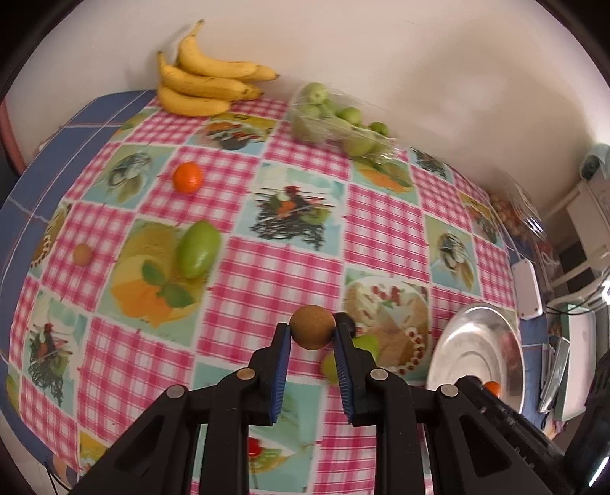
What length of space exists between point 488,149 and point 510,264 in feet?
0.870

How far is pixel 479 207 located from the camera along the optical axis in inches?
15.86

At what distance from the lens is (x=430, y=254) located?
293mm

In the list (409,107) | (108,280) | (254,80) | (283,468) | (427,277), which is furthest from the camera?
(409,107)

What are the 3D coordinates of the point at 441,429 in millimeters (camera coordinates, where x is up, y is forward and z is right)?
(-47, 48, 39)

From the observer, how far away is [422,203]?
0.330 metres

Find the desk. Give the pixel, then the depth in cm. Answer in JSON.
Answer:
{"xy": [267, 267], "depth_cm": 22.9}

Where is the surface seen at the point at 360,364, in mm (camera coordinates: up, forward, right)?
(-37, 82, 20)

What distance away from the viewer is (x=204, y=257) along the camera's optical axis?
0.191 m

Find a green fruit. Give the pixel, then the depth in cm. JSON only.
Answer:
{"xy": [199, 244], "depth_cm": 18.8}

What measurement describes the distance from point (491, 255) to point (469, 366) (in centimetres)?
22.5

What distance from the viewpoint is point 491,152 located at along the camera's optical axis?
14.59 inches

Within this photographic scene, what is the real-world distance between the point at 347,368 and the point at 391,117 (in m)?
0.468

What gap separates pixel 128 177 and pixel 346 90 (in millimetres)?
396

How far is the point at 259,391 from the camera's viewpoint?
0.070 metres

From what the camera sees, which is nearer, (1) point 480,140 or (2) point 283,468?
(2) point 283,468

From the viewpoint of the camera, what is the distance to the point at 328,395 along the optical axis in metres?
0.192

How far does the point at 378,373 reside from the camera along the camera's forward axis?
0.239 ft

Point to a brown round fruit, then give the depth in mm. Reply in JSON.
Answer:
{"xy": [312, 326], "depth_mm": 121}

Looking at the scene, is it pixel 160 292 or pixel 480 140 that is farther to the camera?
pixel 480 140
